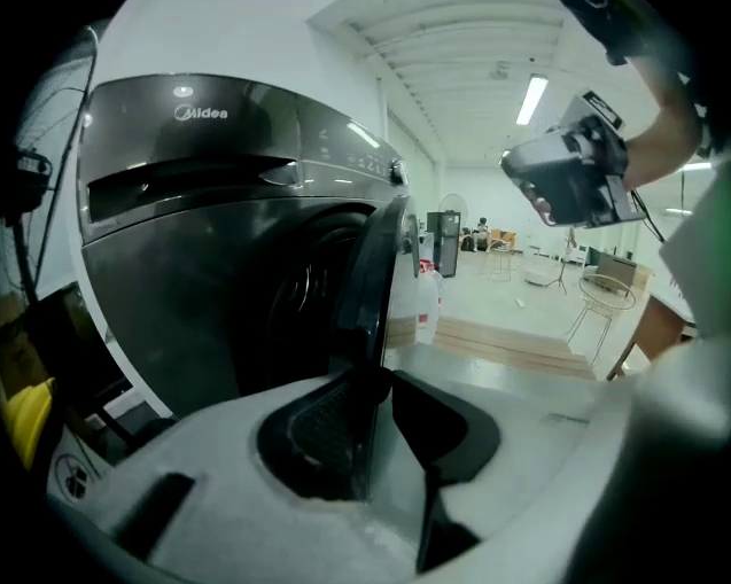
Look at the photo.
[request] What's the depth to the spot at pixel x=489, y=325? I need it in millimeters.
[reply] 1444 mm
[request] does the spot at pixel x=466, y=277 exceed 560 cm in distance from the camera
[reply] no
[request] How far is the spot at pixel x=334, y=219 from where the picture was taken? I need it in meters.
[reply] 0.212 m
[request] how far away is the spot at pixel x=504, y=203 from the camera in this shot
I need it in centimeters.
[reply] 383.7 cm
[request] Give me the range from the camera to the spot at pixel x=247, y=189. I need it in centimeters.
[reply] 12.5 cm
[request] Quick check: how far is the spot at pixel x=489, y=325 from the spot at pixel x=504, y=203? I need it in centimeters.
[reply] 467.3 cm
